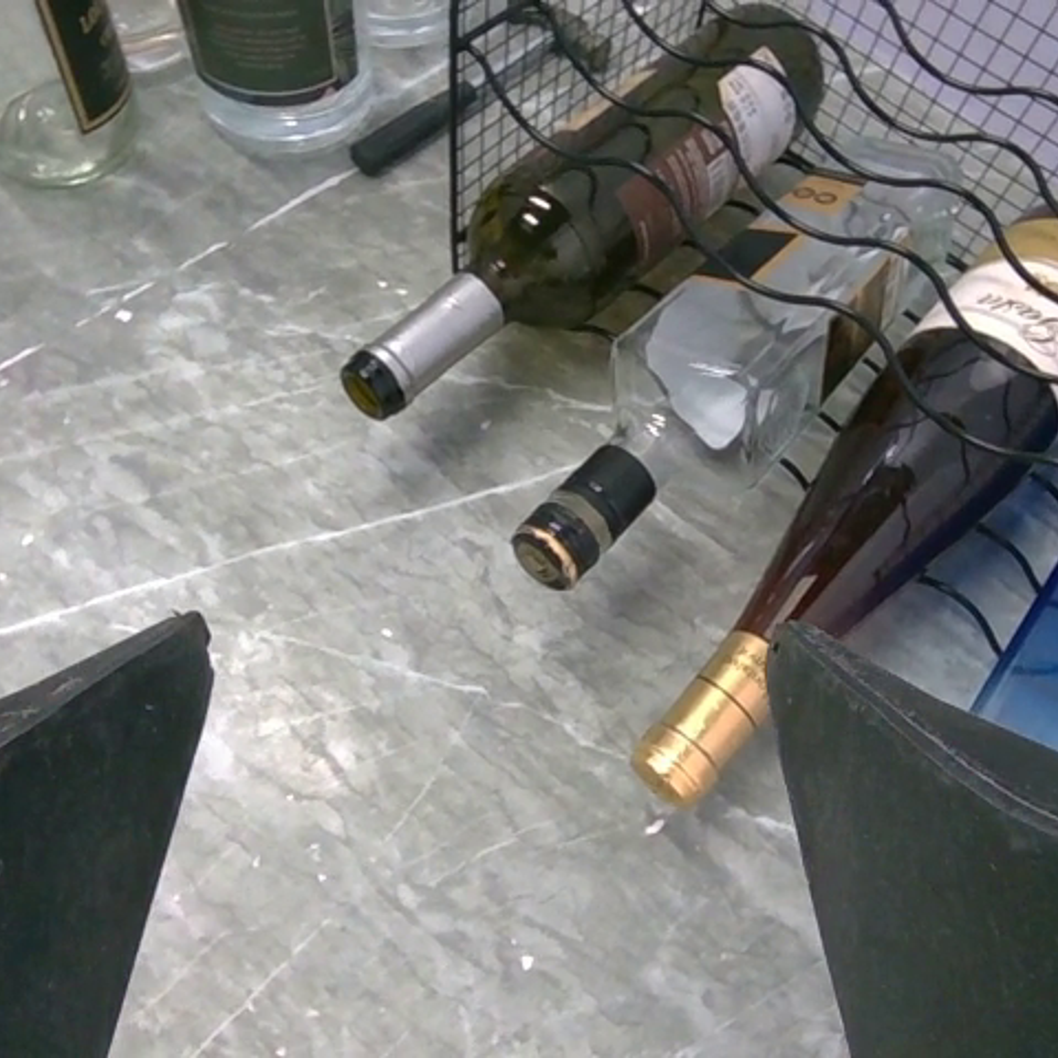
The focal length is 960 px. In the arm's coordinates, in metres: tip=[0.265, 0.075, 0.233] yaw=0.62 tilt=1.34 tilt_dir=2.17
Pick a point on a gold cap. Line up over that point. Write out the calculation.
Gold cap: pixel (693, 739)
Going straight down, the gripper lands at: (456, 857)
Error right in the picture ≈ 0.080 m
Error up in the picture ≈ 0.035 m
Picture right, in the arm's axes = (cos(yaw), sin(yaw)) = (cos(0.62), sin(0.62)) = (0.814, 0.581)
Picture up, in the arm's axes = (-sin(yaw), cos(yaw)) = (-0.581, 0.814)
Move = error right × picture right + error up × picture up = 0.080 × (0.814, 0.581) + 0.035 × (-0.581, 0.814) = (0.045, 0.075) m
Goal = tip + move = (0.265, 0.075) + (0.045, 0.075) = (0.310, 0.150) m
Length of the move = √(0.045² + 0.075²) = 0.087 m
Lined up before the move (within 0.02 m)? 0.087 ≥ 0.02, so no
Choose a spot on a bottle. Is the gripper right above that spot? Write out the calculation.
Bottle: pixel (576, 225)
Going straight down, the gripper lands at: (456, 857)
Error right in the picture ≈ 0.041 m
Error up in the picture ≈ 0.245 m
Picture right, in the arm's axes = (cos(yaw), sin(yaw)) = (cos(0.62), sin(0.62)) = (0.814, 0.581)
Picture up, in the arm's axes = (-sin(yaw), cos(yaw)) = (-0.581, 0.814)
Move = error right × picture right + error up × picture up = 0.041 × (0.814, 0.581) + 0.245 × (-0.581, 0.814) = (-0.109, 0.223) m
Goal = tip + move = (0.265, 0.075) + (-0.109, 0.223) = (0.156, 0.298) m
Length of the move = √((-0.109)² + 0.223²) = 0.248 m
Lined up (within 0.02 m)? 0.248 ≥ 0.02, so no
